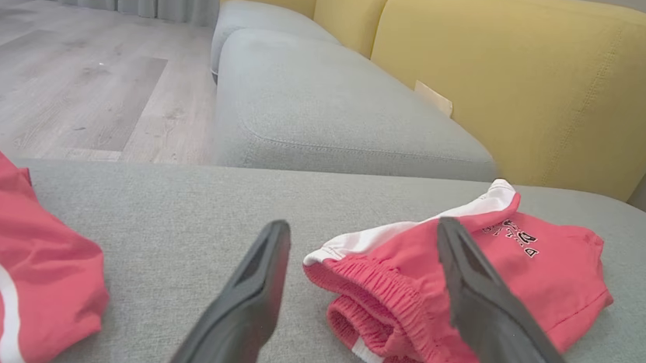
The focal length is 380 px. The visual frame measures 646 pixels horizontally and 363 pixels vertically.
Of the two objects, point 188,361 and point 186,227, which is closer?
point 188,361

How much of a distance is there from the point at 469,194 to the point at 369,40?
1.397 m

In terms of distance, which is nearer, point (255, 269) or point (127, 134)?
point (255, 269)

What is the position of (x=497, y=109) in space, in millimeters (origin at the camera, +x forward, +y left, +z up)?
(869, -414, 170)

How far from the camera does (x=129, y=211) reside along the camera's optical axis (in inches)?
12.79

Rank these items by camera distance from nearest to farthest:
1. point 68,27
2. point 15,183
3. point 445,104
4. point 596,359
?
point 596,359 < point 15,183 < point 445,104 < point 68,27

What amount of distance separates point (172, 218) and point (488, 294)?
0.971 feet

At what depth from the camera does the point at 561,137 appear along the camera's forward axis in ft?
2.340

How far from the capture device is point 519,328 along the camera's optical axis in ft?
0.213

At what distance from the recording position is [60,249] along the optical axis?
23.4cm

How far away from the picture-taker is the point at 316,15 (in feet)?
8.679

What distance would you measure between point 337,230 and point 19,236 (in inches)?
8.68

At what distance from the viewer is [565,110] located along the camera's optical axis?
0.700m

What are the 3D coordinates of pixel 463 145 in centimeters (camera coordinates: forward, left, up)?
(78.3, -29.8, 7.6)

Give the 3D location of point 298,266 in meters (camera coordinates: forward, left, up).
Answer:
(0.289, 0.018, -0.064)

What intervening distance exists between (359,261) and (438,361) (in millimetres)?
69

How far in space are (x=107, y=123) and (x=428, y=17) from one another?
1143mm

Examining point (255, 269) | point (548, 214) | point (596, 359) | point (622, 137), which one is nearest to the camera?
point (255, 269)

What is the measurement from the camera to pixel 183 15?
11.407 feet

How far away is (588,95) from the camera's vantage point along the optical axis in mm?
669

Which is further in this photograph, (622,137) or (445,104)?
(445,104)

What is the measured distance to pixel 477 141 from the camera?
844mm

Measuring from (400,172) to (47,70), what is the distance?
173.2cm
